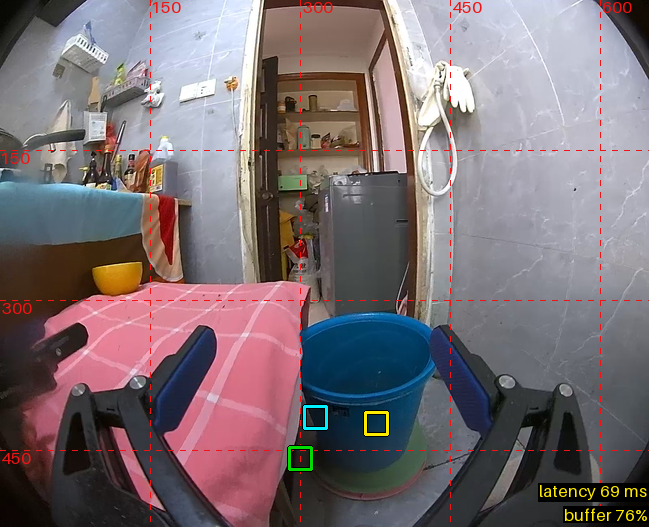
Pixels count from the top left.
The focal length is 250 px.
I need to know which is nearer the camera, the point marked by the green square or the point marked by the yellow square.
point marked by the yellow square

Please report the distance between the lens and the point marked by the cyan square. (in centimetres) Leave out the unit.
34

